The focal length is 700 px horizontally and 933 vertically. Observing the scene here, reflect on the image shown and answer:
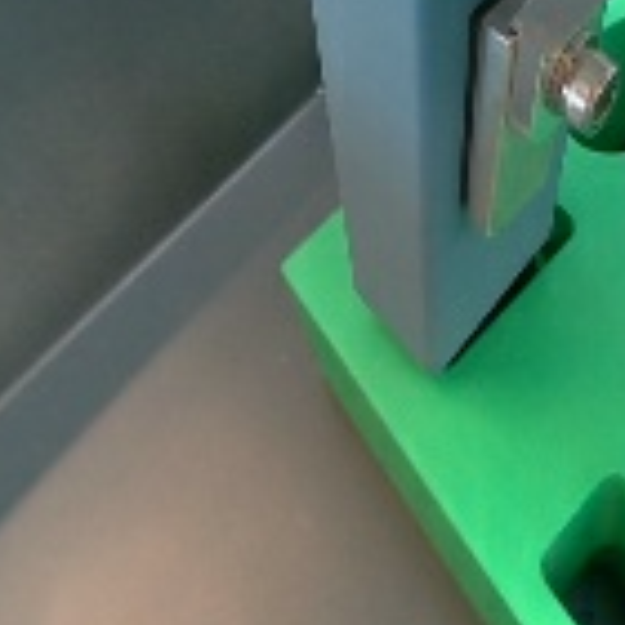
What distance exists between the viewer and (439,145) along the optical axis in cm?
12.1

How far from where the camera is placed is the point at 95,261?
0.281 meters

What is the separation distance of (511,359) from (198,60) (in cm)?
16.2

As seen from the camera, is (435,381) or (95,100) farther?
(95,100)

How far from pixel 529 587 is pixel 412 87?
0.295 ft

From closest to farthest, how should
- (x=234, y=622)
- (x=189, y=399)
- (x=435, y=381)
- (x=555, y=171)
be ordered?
(x=555, y=171) < (x=435, y=381) < (x=234, y=622) < (x=189, y=399)

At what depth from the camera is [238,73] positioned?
0.286 metres

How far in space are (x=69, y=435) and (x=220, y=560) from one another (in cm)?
7.2

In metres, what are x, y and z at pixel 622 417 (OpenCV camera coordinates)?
(0.075, 0.019, 0.161)

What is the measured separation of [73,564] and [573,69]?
20.2cm

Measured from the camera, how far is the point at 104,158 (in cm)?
27.0

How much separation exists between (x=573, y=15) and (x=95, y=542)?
0.202 metres

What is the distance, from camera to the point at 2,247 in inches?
10.33

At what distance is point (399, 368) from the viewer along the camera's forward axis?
0.184m

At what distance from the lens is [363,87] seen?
0.124 m

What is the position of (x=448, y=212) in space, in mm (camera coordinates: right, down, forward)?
(27, -15, 135)

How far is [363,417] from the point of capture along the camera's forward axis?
0.672 ft

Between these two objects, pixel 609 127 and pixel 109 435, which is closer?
pixel 609 127

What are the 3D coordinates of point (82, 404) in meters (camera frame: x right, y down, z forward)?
(-0.083, 0.025, 0.268)

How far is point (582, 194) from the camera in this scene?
0.624 ft

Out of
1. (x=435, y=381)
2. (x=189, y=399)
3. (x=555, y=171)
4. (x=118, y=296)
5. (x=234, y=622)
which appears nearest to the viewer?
(x=555, y=171)

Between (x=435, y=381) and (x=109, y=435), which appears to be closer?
(x=435, y=381)

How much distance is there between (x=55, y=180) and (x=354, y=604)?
15.6cm
